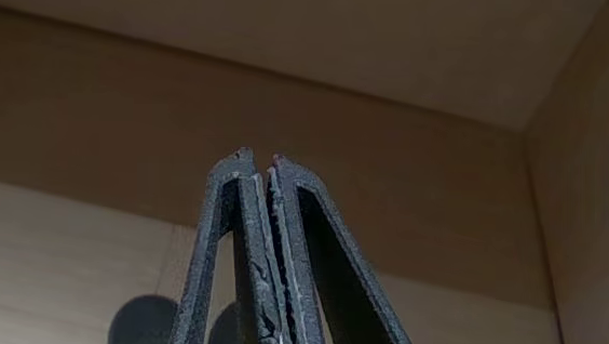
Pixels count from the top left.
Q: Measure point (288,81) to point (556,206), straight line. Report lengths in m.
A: Approximately 0.472 metres.
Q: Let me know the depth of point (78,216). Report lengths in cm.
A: Approximately 92.7 centimetres.
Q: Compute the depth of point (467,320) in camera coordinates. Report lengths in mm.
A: Approximately 976 millimetres.
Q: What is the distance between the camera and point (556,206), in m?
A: Approximately 1.105 metres.
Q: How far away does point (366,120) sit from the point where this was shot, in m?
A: Approximately 1.212 metres.
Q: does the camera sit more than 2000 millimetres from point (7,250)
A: No.
